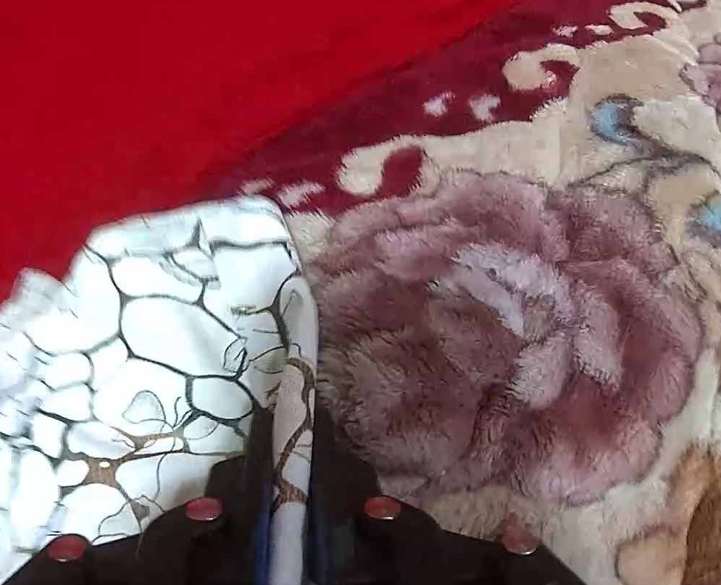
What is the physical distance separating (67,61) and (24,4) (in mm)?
54

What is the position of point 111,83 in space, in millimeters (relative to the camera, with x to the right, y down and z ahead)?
(-161, -144, 243)

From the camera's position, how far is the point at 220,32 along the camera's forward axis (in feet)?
0.828

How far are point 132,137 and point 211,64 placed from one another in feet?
0.251

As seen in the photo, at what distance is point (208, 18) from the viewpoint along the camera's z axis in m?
0.243

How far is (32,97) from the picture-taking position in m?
0.222

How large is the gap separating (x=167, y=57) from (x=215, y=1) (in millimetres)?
51

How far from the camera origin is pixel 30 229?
272 mm

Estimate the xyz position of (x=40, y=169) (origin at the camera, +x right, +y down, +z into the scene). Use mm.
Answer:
(-228, -93, 255)

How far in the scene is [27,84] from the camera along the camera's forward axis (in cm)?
21.4

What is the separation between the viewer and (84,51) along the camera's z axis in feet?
0.723

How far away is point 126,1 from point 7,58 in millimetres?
90

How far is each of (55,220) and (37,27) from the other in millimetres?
149

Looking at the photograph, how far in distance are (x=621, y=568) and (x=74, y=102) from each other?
374 mm

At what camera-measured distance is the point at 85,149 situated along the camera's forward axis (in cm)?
26.3

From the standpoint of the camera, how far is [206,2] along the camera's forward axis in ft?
0.773

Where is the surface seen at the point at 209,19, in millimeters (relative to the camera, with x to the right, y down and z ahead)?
(-92, -183, 244)

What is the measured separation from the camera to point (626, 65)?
20.4 cm
